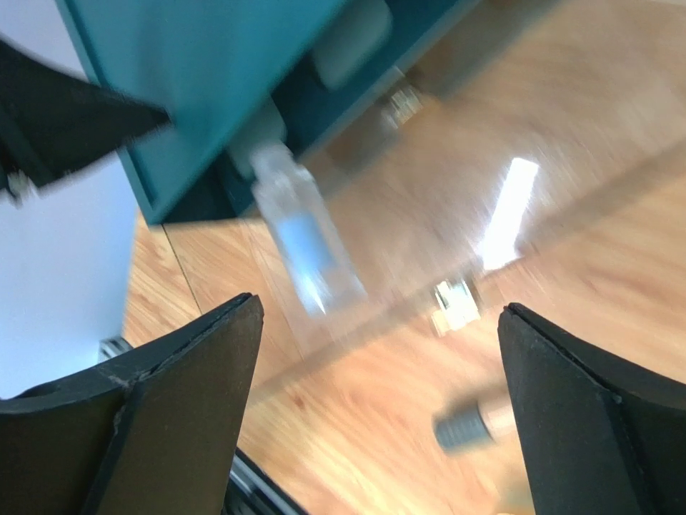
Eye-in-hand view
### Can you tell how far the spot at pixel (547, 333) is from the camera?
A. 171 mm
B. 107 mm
B.

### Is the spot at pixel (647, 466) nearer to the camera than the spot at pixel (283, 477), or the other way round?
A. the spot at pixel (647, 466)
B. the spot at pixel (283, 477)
A.

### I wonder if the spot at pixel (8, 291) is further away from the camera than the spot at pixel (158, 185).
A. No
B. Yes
B.

